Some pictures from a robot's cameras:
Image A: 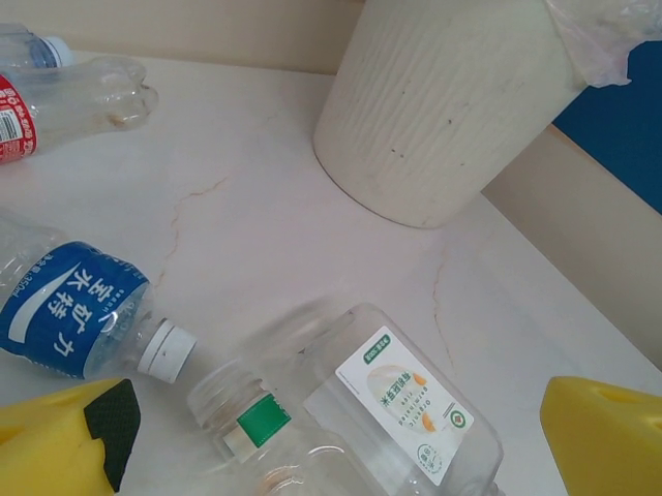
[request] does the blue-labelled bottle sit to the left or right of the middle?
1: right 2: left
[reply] 2
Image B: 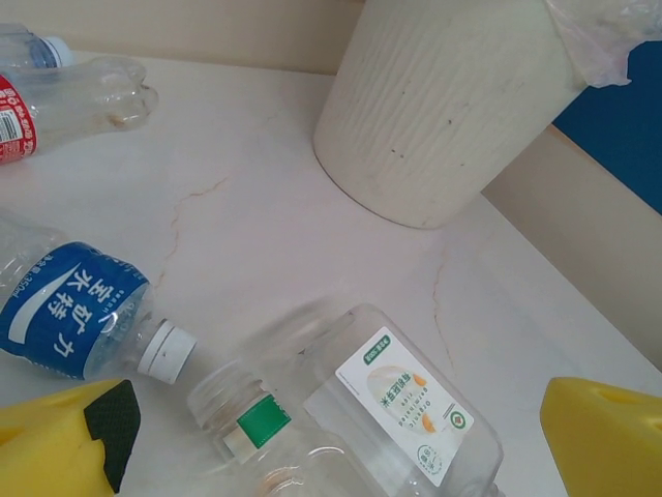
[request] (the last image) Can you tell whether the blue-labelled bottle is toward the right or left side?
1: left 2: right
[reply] 1
